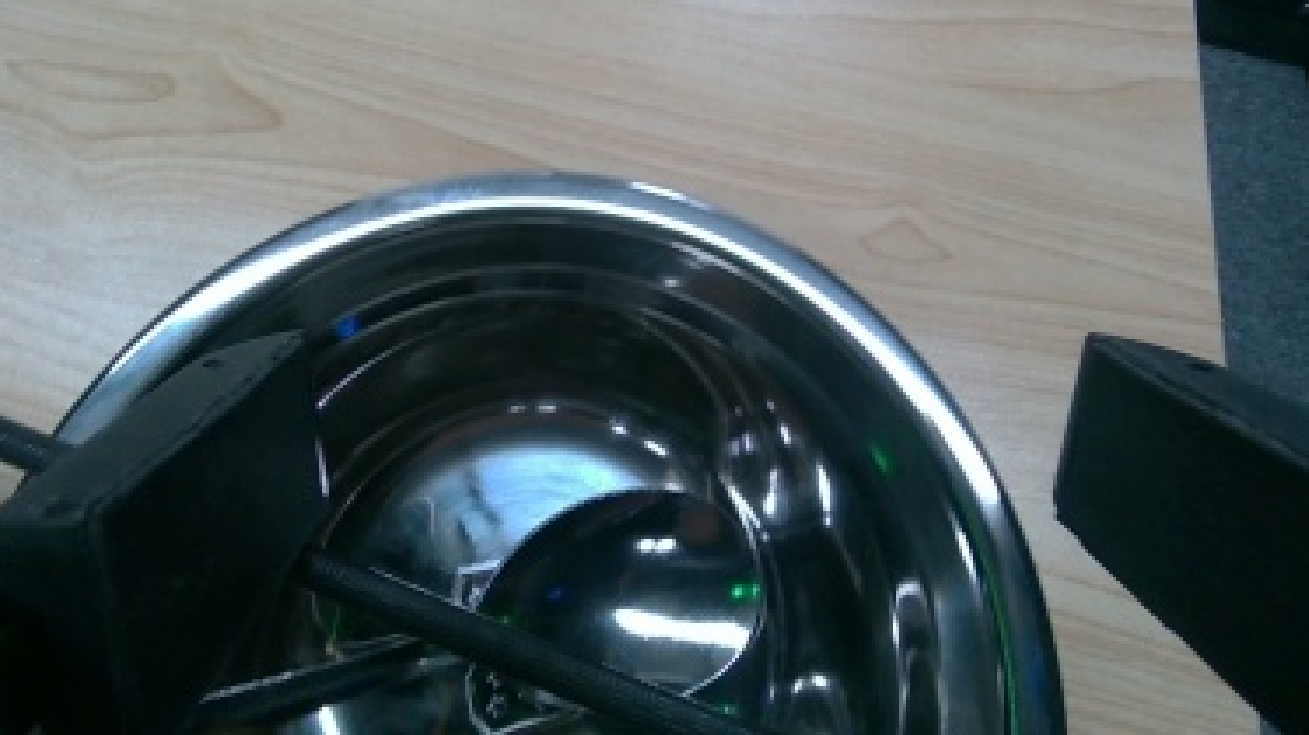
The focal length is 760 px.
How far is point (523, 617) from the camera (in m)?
0.124
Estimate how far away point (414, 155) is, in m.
0.172
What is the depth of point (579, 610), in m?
0.125
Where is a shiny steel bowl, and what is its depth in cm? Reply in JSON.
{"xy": [579, 344], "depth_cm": 13.5}
